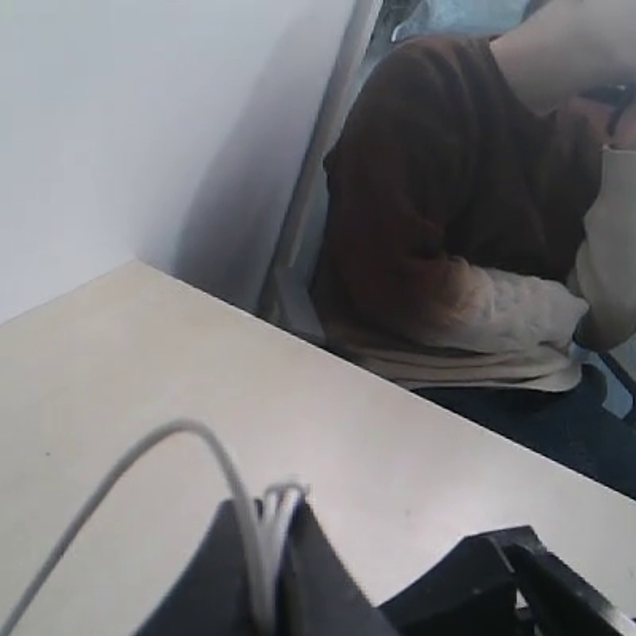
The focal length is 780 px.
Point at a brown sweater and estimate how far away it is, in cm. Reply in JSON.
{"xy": [460, 277], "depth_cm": 97.6}
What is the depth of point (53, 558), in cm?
51.8
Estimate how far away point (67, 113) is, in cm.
68.9
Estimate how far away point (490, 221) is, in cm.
102.6
